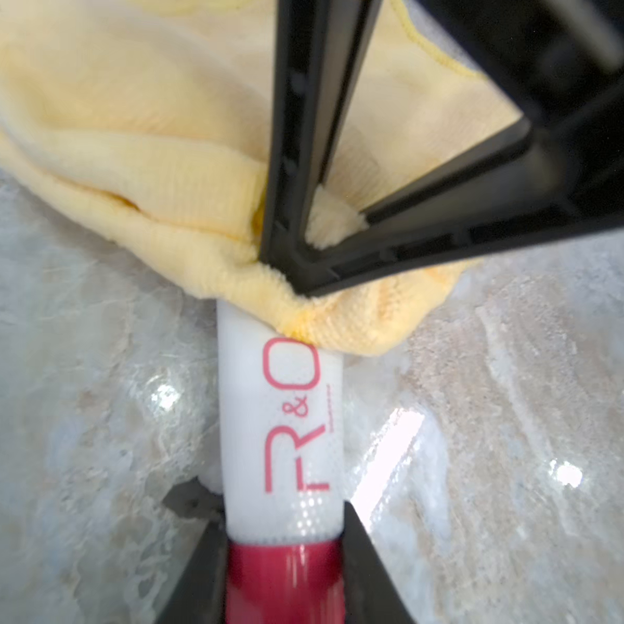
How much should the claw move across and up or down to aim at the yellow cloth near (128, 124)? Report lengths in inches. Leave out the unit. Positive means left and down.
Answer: (1.6, -3.5)
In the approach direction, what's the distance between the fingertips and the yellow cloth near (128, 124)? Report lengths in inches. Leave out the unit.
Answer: 1.6
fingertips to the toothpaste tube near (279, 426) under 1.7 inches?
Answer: Yes.
